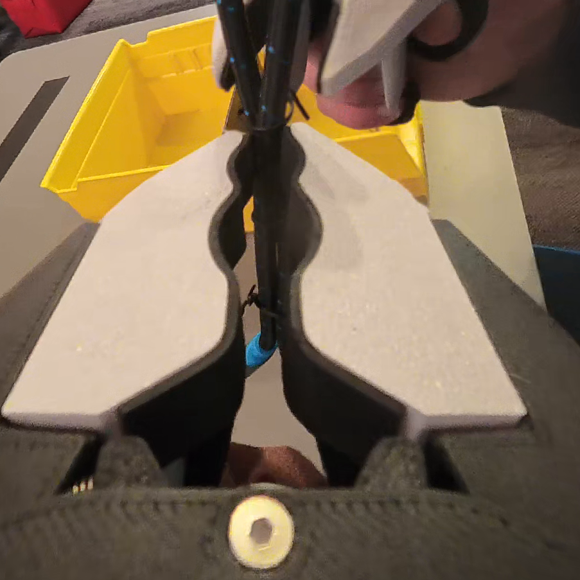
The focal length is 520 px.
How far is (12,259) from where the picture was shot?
20.59 inches

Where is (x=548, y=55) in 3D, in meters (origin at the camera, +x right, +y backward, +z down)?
(0.115, -0.217, -0.105)

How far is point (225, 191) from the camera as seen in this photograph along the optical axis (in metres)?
0.099

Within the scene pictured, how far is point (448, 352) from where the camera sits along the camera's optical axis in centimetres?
7.5

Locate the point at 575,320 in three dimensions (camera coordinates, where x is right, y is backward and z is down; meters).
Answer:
(0.431, -0.840, 0.032)

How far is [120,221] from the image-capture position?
9.2cm

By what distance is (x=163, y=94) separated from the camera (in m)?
0.545

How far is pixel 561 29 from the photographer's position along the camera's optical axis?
0.687 feet

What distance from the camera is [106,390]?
0.069m

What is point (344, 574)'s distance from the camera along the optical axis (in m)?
0.053

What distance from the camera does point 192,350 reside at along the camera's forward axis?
7.3 cm

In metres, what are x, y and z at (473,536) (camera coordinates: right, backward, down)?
(0.017, -0.056, 0.022)
